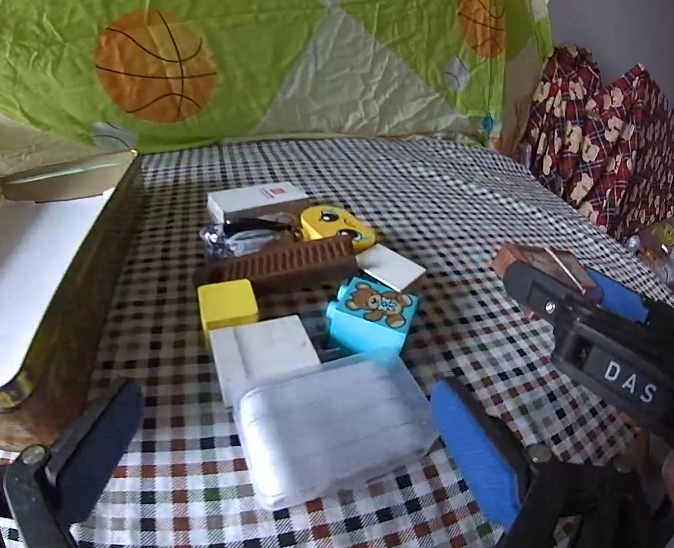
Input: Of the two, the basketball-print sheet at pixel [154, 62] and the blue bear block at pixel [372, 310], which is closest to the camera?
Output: the blue bear block
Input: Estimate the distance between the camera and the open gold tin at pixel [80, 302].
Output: around 14.2 cm
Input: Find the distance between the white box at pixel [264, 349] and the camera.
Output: around 15.5 cm
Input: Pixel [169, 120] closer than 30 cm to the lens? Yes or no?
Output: no
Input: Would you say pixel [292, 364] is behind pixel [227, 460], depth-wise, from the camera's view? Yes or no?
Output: yes
